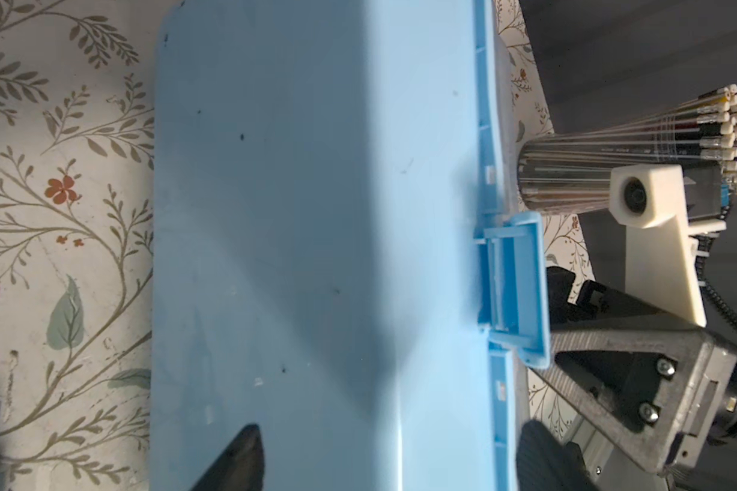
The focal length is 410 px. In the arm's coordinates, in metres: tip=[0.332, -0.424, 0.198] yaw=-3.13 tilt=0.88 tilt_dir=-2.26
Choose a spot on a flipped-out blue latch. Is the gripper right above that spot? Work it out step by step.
Flipped-out blue latch: pixel (516, 320)
Going straight down, the gripper lands at: (299, 405)
Gap right in the picture ≈ 0.066 m
Gap up in the picture ≈ 0.023 m
Picture right, in the arm's axes = (cos(yaw), sin(yaw)) = (cos(-3.13), sin(-3.13)) = (-1.000, -0.012)
Picture up, in the arm's axes = (-sin(yaw), cos(yaw)) = (0.012, -1.000)
Move = gap right × picture right + gap up × picture up = 0.066 × (-1.000, -0.012) + 0.023 × (0.012, -1.000) = (-0.066, -0.024) m
Target = tip + move = (0.332, -0.424) + (-0.066, -0.024) = (0.266, -0.448) m
Length of the move = √((-0.066)² + (-0.024)²) = 0.070 m
Lined up (within 0.02 m)? 0.070 ≥ 0.02, so no
